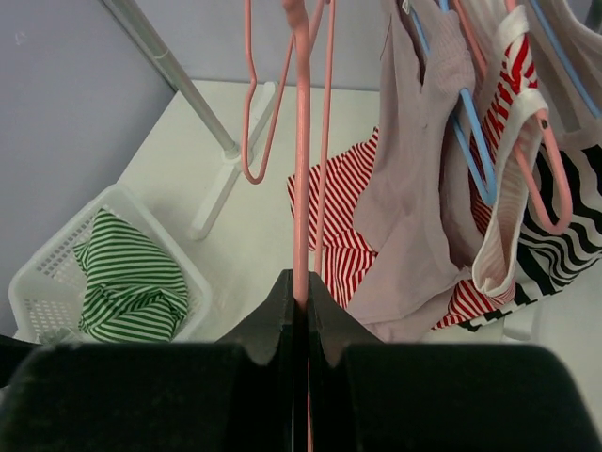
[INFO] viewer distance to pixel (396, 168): 53.7 centimeters
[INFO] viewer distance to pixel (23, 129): 68.3 centimeters
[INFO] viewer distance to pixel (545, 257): 44.1 centimeters
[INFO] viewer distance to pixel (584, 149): 24.1 centimeters
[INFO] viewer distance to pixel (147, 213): 59.2 centimeters
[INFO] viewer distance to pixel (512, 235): 26.4 centimeters
